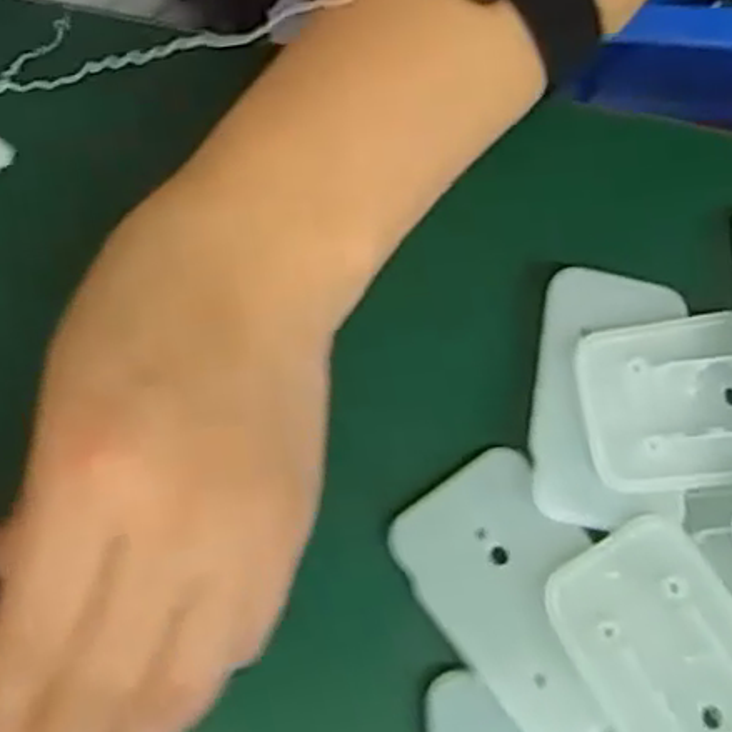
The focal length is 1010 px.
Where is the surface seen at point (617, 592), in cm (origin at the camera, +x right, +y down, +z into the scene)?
(6.2, 5.5, 26.7)

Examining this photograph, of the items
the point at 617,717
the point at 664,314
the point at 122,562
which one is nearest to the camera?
the point at 122,562

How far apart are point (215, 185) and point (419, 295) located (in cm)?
7.6

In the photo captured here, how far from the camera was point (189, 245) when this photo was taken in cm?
22.7

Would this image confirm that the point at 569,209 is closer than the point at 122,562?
No

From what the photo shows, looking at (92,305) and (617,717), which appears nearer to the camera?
(92,305)

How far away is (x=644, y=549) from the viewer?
27.2cm

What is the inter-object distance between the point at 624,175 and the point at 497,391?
7.3cm

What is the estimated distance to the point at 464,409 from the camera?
28.1 centimetres

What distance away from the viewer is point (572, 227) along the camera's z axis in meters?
0.290

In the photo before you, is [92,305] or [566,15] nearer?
[92,305]

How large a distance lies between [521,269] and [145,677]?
5.78 inches

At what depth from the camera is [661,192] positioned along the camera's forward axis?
0.969 ft

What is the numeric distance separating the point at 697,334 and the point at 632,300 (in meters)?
0.019

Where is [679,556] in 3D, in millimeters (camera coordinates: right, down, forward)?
(79, 47, 271)

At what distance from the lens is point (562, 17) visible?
25.1cm

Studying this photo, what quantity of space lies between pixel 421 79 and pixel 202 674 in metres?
0.140

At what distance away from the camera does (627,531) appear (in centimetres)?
27.3

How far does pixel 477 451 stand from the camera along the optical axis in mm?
279

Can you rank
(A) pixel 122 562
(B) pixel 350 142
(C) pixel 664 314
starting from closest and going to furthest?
(A) pixel 122 562 < (B) pixel 350 142 < (C) pixel 664 314

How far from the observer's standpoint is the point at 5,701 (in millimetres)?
215

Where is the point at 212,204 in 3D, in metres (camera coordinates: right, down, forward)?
(-0.036, -0.037, 0.230)

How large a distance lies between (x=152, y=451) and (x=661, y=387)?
0.144m
